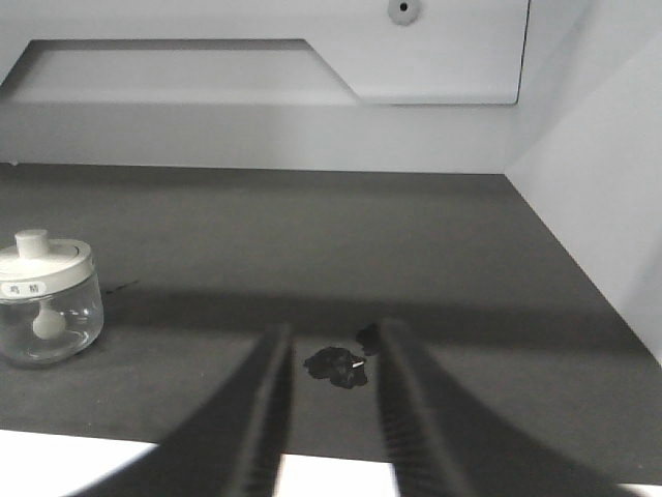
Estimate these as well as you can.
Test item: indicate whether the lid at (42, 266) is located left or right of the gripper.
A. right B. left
B. left
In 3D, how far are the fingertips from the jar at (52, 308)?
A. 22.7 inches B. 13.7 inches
B. 13.7 inches
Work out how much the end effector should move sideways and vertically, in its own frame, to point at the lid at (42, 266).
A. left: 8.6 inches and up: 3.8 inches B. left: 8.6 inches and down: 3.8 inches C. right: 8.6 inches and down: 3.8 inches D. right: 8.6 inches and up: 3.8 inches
B. left: 8.6 inches and down: 3.8 inches
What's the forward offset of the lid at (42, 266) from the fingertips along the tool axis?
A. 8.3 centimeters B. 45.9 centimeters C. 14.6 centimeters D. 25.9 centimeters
D. 25.9 centimeters
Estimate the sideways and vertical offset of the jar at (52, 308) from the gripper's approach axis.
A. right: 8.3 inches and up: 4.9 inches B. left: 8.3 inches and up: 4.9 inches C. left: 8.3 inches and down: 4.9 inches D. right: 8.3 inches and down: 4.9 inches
C. left: 8.3 inches and down: 4.9 inches
